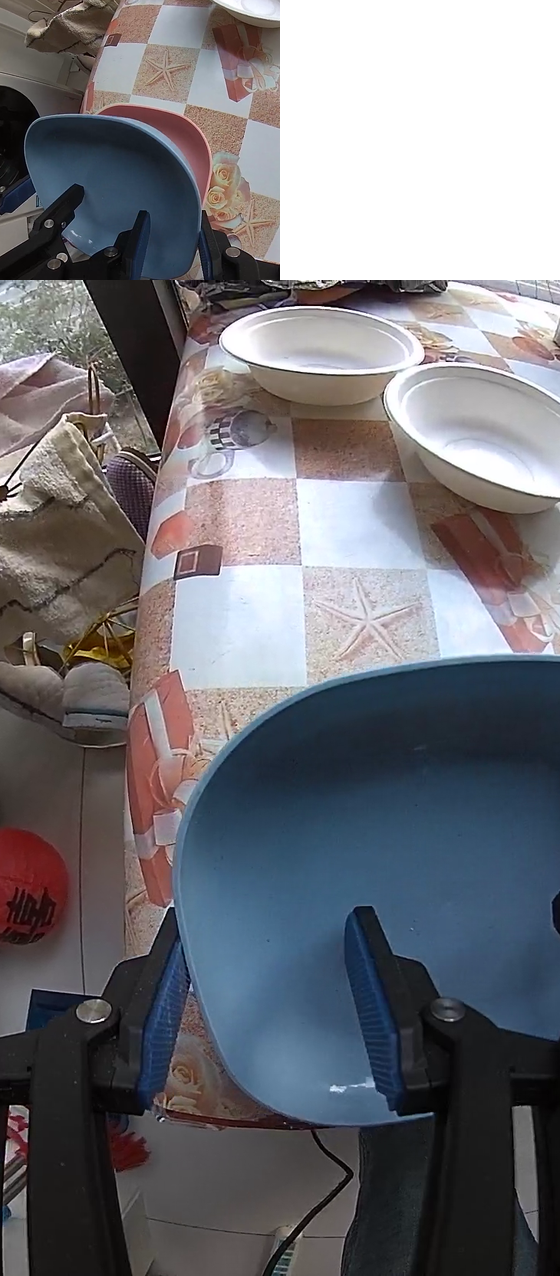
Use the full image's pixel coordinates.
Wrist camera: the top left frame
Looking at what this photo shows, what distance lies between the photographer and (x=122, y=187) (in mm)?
136

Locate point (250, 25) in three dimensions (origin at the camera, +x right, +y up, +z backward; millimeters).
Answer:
(112, 134, -156)

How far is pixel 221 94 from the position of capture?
0.168 metres

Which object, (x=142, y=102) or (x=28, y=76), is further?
(x=28, y=76)

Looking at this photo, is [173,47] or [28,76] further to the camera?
[28,76]

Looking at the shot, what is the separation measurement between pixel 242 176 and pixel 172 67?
13.2 centimetres

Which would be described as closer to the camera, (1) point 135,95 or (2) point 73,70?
(1) point 135,95

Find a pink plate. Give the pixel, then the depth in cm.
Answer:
(189, 141), 15.6 cm

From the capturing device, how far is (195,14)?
185 millimetres

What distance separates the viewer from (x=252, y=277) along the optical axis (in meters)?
0.047

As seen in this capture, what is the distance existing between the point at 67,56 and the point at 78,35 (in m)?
0.713

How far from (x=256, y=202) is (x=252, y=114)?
3.26 inches

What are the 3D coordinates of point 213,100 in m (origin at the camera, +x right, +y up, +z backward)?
(0.069, 0.040, -0.172)

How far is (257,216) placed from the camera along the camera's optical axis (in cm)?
14.3

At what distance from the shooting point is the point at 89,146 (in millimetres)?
134

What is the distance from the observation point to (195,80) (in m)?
0.181

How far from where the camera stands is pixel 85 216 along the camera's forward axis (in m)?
0.159

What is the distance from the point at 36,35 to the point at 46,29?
0.049 metres
